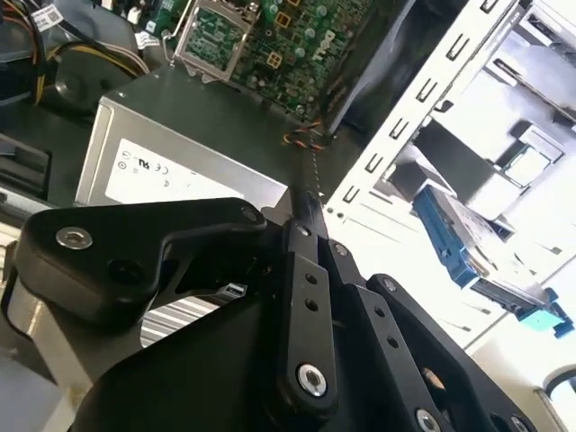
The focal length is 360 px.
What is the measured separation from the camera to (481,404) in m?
0.075

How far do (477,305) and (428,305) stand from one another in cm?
6.8

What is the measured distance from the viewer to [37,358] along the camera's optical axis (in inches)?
2.87

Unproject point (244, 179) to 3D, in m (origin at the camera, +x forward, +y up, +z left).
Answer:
(0.218, 0.022, 0.026)

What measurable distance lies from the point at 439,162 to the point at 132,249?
285 mm

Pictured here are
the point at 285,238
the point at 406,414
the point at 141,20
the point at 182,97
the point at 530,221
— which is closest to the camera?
the point at 406,414

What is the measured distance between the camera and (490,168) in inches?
9.23

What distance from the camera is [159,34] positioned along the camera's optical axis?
0.999ft

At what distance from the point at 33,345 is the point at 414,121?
0.178 metres

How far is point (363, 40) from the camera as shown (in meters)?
0.231

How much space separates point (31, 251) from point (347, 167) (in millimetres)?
167

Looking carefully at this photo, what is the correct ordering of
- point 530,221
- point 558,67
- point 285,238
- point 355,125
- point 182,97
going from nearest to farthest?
point 285,238, point 355,125, point 182,97, point 558,67, point 530,221

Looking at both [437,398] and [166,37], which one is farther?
[166,37]

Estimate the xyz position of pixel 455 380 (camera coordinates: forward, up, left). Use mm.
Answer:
(84, -39, -40)

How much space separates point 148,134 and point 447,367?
0.187 m

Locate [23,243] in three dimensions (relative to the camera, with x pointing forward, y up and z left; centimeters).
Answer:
(6.6, -0.5, 4.9)

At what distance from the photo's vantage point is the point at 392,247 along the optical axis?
1.429 feet

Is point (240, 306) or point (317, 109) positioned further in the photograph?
point (317, 109)

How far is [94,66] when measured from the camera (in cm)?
32.7

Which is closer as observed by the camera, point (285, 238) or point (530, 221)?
point (285, 238)

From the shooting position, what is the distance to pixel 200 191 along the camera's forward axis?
0.223 meters

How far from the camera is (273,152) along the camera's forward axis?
254 mm

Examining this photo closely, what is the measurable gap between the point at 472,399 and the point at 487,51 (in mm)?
255
